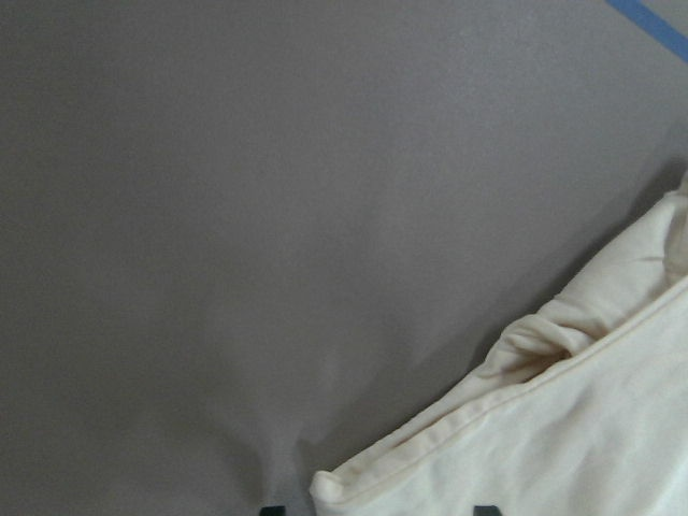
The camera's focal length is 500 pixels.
Relative to the point at (x=272, y=29), how far back does the point at (x=556, y=181) sit (millimetres)? Just the number. 34
From where the camera stands, is the point at (x=604, y=345) or the point at (x=25, y=497) closer? point at (x=25, y=497)
depth of the point at (x=260, y=292)
Answer in millimetres. Just the number. 170
